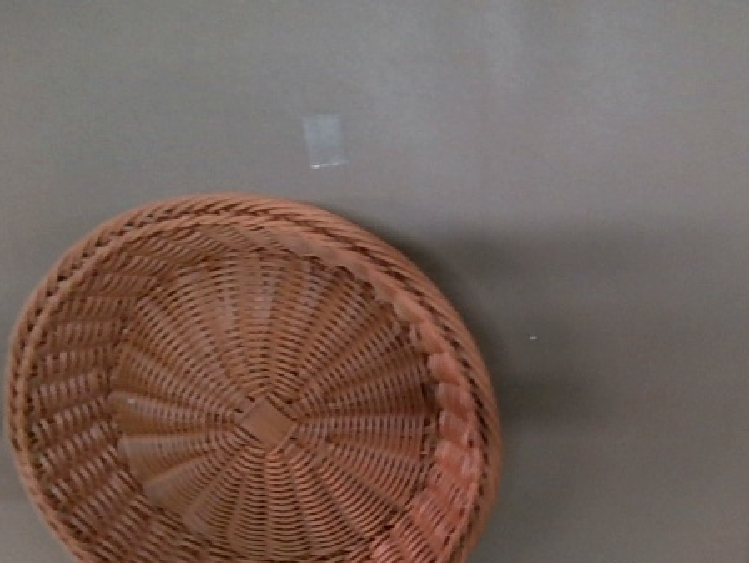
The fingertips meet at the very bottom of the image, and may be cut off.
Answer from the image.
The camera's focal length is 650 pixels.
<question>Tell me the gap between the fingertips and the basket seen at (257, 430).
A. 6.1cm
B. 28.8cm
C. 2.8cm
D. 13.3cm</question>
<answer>B</answer>
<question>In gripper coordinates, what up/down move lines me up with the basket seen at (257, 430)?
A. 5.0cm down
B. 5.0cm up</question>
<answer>A</answer>
